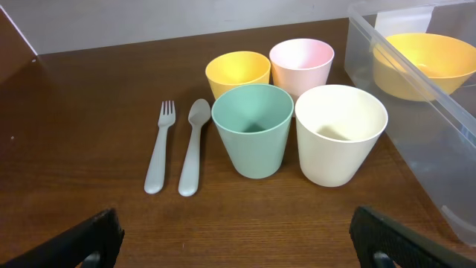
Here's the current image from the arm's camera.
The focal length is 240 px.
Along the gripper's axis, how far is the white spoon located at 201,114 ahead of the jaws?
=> about 261 millimeters
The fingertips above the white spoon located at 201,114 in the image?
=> no
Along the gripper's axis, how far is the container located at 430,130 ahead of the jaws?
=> about 122 millimeters
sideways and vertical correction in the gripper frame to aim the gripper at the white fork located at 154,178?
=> left 99 millimeters, down 99 millimeters
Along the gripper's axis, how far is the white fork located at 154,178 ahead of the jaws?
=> about 162 millimeters
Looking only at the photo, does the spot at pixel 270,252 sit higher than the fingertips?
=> no
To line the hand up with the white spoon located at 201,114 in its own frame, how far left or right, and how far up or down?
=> left 55 millimeters, down 57 millimeters
